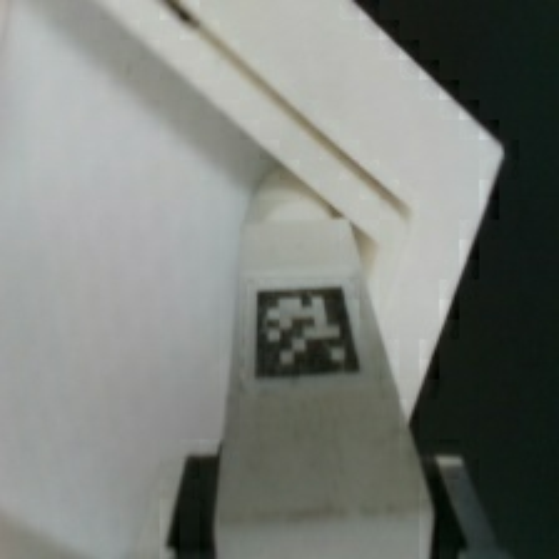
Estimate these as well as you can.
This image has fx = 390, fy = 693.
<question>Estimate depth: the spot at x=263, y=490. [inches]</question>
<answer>About 2.4 inches</answer>
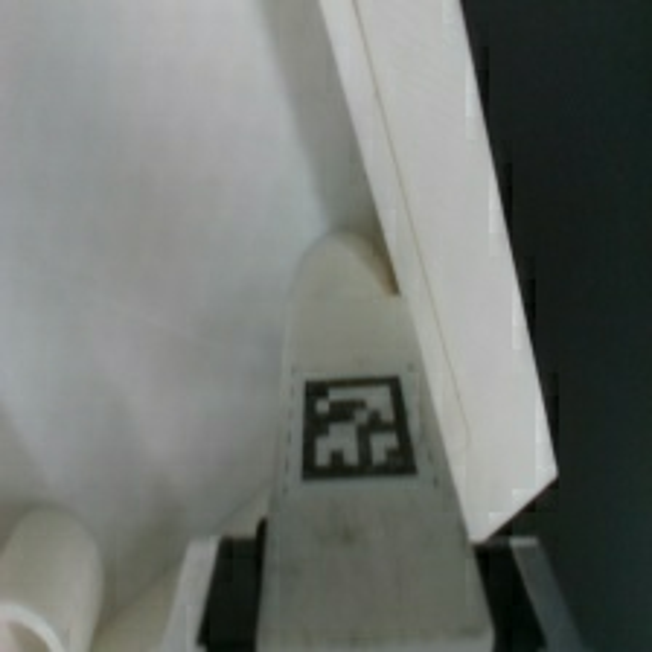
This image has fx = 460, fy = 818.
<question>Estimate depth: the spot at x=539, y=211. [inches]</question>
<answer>About 5.7 inches</answer>
